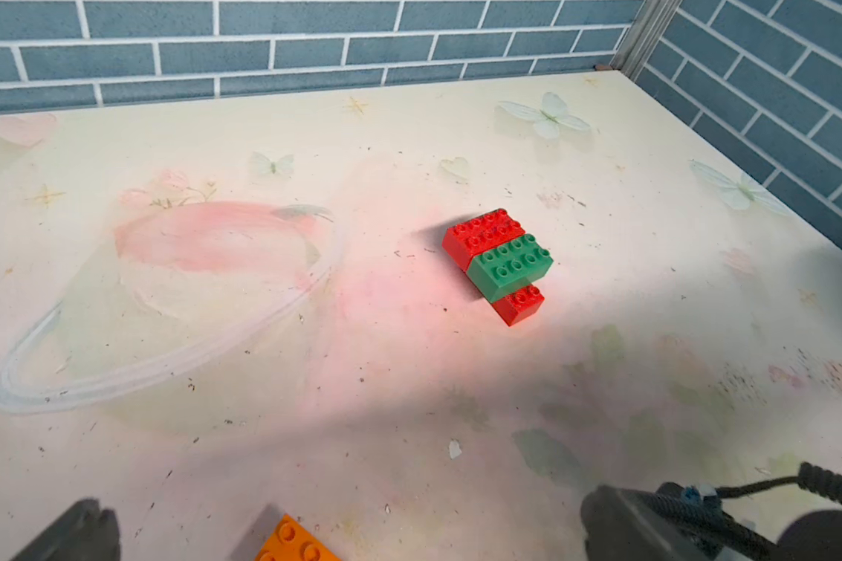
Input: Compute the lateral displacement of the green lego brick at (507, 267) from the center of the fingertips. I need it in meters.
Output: Maybe 0.122 m right.
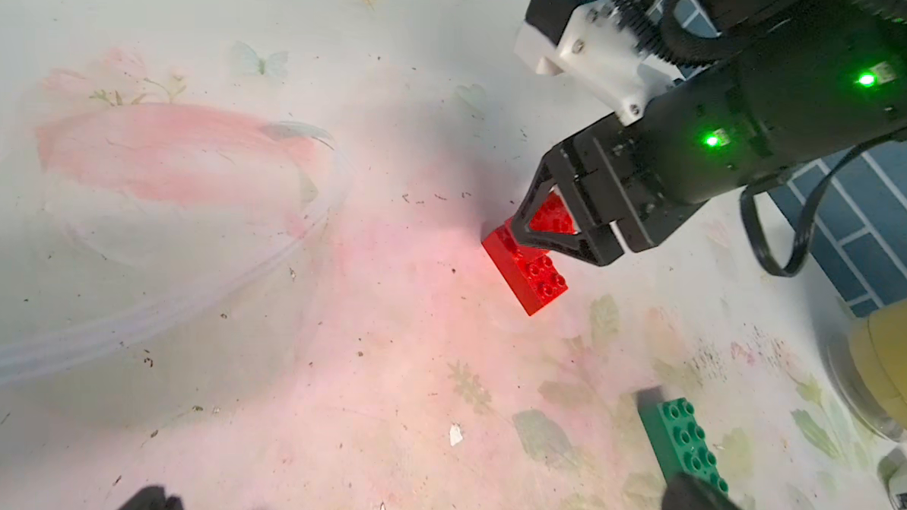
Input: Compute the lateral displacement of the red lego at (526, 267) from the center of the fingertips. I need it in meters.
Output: Maybe 0.075 m right.
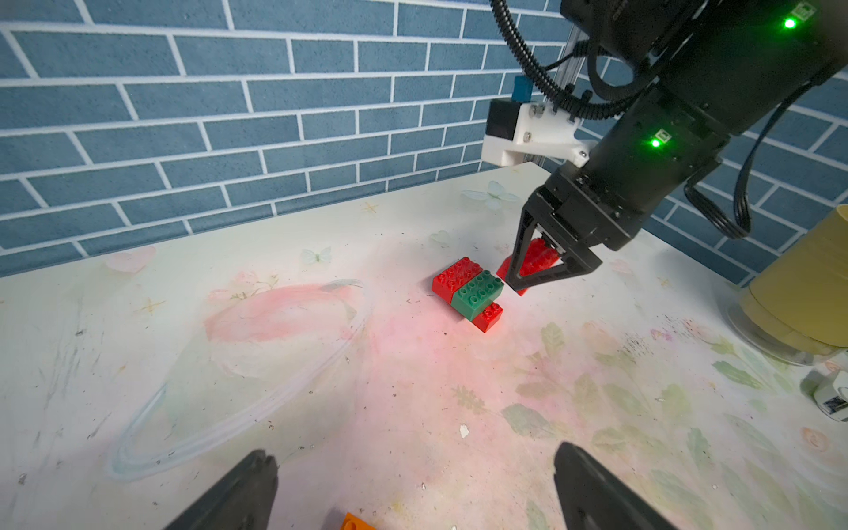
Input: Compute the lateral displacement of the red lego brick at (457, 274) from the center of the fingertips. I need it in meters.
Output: Maybe 0.053 m right.
